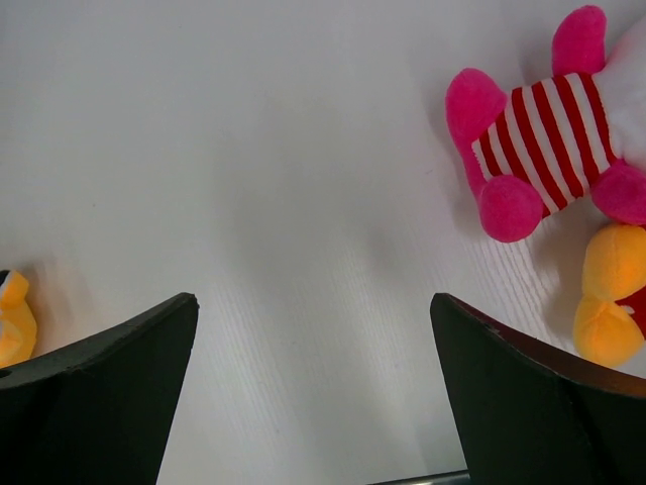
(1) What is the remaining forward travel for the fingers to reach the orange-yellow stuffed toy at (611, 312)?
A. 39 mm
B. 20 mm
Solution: A.
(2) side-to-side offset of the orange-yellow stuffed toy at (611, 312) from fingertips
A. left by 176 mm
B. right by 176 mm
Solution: B.
